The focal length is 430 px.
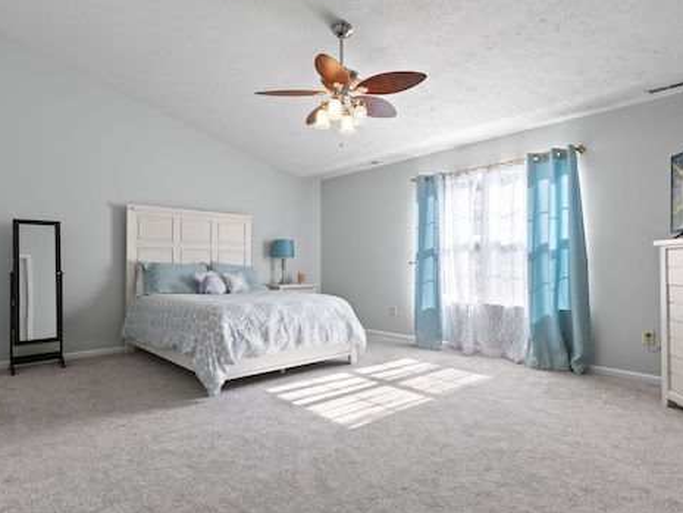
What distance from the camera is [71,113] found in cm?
448

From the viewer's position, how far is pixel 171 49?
12.7ft

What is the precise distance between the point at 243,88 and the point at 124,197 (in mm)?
1851

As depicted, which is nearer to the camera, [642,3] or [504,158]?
[642,3]

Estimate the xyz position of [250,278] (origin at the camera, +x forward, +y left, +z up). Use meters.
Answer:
(5.13, 1.09, -0.27)

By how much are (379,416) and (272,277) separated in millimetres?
3734

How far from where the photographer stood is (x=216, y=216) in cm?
545

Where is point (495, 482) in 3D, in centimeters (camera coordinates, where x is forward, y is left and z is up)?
(189, -68, -101)

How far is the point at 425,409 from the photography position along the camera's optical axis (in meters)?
2.86

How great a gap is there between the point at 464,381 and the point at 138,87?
14.6ft

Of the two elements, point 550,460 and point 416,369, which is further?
point 416,369

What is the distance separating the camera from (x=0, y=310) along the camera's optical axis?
4.04 meters

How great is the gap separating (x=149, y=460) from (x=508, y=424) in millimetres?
2038

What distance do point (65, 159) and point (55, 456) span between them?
3371 millimetres

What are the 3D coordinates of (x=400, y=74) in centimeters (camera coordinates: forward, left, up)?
(258, -35, 108)

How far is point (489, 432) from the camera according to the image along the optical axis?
96.8 inches

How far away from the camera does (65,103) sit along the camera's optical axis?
445 cm

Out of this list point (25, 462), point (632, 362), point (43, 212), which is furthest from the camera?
point (43, 212)

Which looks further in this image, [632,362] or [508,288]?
[508,288]

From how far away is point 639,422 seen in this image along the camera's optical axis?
103 inches

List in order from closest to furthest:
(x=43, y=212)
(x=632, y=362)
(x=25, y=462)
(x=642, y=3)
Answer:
(x=25, y=462), (x=642, y=3), (x=632, y=362), (x=43, y=212)

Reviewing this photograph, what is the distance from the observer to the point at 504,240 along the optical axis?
176 inches

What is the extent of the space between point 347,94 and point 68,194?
11.0 feet
